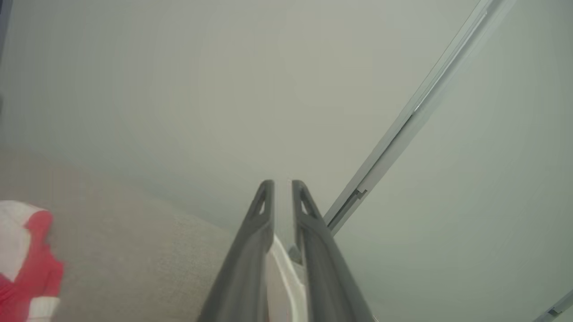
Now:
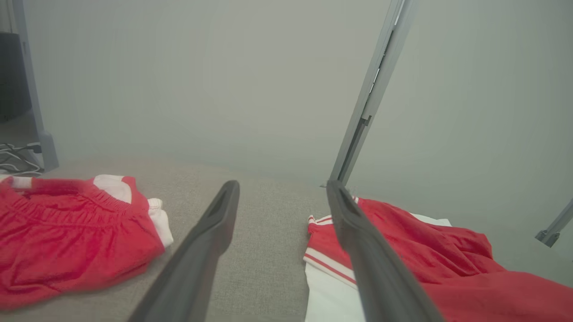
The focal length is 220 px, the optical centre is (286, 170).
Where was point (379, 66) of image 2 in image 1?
[388, 144]
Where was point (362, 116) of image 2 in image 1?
[358, 188]
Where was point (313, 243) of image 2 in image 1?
out of view
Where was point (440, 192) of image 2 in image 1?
[413, 286]
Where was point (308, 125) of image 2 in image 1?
[299, 181]
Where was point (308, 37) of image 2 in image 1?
[327, 94]
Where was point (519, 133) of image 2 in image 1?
[501, 248]
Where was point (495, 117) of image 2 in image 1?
[483, 226]
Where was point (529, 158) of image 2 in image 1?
[504, 274]
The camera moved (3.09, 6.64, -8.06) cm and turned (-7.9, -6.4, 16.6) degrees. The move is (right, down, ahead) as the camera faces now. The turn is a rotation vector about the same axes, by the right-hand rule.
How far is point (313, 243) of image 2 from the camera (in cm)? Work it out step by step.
Match in image 1: out of view, so can't triangulate
Depth: about 25.8 cm
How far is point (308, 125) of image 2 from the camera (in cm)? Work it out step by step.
Match in image 1: (299, 181)
Lens distortion: small
Corrected for the turn = (299, 181) rotated by (7.9, 6.4, -16.6) degrees = (322, 143)
Shift in y = 143 - 125 = 18 px
Pixels from centre = 143 - 170 = -27 px
Depth = (focal length * move down - pixels from centre * move ahead) / shift = (220 * 6.64 - (-27) * (-8.06)) / 18 = (1460.8 - 217.62) / 18 = 1243.18 / 18 = 69.1 cm
